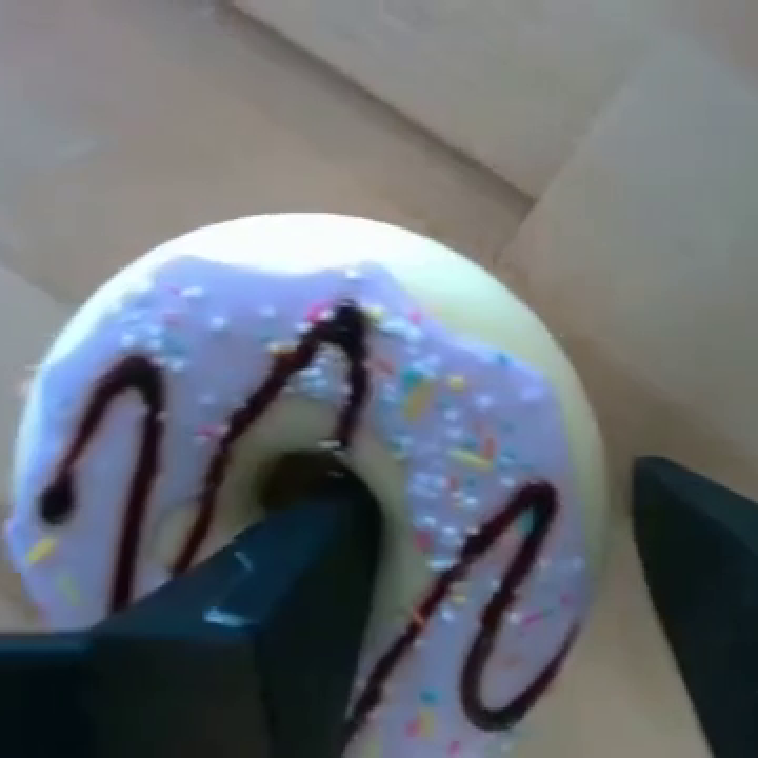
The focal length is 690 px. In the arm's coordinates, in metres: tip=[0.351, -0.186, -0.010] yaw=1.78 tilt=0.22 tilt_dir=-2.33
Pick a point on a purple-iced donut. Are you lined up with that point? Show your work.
Purple-iced donut: at (493, 439)
Where the gripper would land: (520, 495)
Offset right in the image ≈ -0.003 m
Offset up in the image ≈ 0.016 m
Image right, in the arm's axes = (cos(yaw), sin(yaw)) = (cos(1.78), sin(1.78)) = (-0.208, 0.978)
Image up, in the arm's axes = (-sin(yaw), cos(yaw)) = (-0.978, -0.208)
Move = offset right * image right + offset up * image up = -0.003 * (-0.208, 0.978) + 0.016 * (-0.978, -0.208) = (-0.015, -0.006) m
Target = tip + move = (0.351, -0.186) + (-0.015, -0.006) = (0.336, -0.192) m
Length of the move = sqrt((-0.015)^2 + (-0.006)^2) = 0.016 m
Lined up (within 0.02 m)? 0.016 < 0.02, so yes
